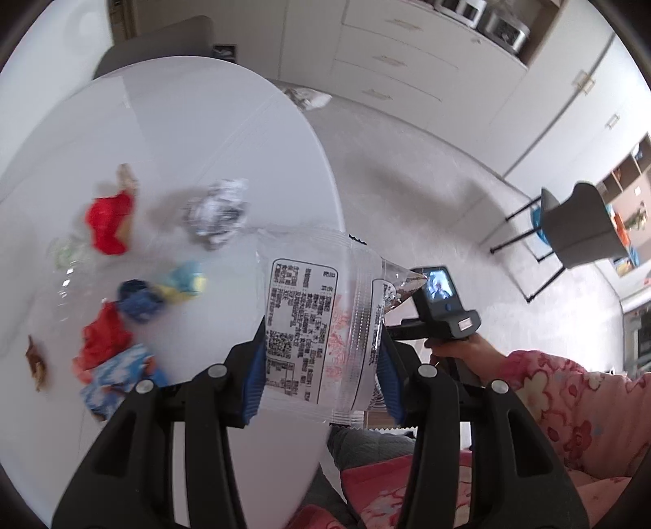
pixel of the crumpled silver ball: <218, 212>
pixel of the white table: <171, 134>
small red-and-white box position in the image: not in the image
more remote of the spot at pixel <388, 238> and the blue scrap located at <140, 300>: the spot at pixel <388, 238>
